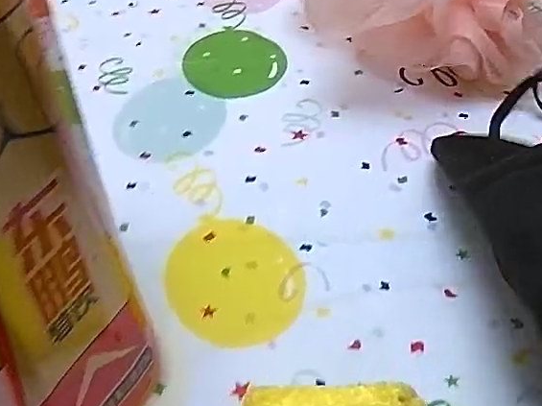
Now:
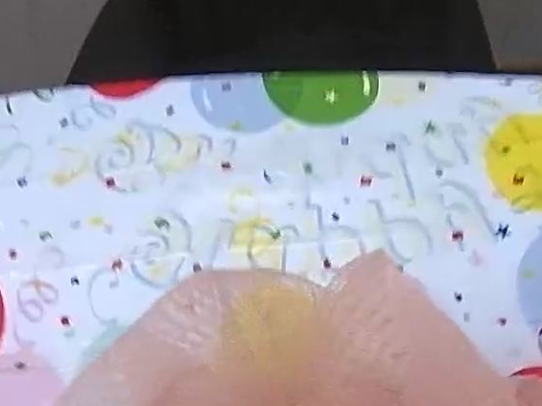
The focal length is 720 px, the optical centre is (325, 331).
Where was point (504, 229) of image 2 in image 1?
out of view
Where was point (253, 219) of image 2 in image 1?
out of view
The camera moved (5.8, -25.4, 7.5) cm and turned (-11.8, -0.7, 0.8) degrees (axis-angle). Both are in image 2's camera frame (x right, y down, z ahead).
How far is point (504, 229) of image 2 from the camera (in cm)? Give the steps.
Same point in image 1: out of view, so can't triangulate
Estimated depth ~ 23.0 cm
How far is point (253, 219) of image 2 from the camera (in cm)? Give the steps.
Same point in image 1: out of view, so can't triangulate
Estimated depth ~ 23.1 cm
